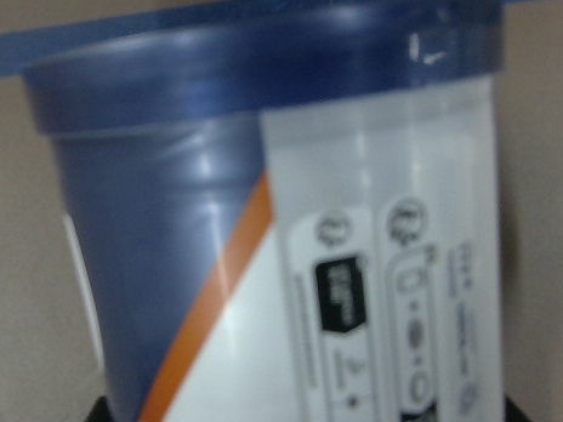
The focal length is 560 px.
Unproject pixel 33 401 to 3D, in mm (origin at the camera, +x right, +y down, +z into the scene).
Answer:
(-68, 53, 152)

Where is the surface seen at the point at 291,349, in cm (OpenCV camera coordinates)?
(0.1, 1.7, 7.1)

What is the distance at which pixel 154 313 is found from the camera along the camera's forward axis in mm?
75

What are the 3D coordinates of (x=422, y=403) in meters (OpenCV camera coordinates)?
(0.019, 0.026, 0.078)

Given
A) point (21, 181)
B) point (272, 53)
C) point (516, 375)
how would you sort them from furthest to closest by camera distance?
point (516, 375) → point (21, 181) → point (272, 53)

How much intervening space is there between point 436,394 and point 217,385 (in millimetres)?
30

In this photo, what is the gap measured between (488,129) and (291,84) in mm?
32

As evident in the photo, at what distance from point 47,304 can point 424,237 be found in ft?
0.363

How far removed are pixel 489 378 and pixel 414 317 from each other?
0.023 metres

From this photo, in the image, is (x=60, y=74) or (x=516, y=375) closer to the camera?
(x=60, y=74)

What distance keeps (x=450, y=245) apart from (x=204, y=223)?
0.105ft

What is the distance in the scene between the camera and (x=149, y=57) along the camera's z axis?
2.50 inches

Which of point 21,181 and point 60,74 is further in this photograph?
point 21,181

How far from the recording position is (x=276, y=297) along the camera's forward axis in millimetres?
69

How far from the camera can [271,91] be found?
6.3 centimetres

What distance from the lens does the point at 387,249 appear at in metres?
0.070

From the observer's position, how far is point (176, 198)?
2.69 inches

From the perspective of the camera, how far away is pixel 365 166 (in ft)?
0.220

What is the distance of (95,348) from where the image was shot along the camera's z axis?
0.150 meters

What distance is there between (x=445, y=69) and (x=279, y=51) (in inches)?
0.86

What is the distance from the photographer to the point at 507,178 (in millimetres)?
146

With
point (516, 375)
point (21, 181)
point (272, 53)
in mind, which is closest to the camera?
point (272, 53)

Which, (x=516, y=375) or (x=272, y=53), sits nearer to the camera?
(x=272, y=53)
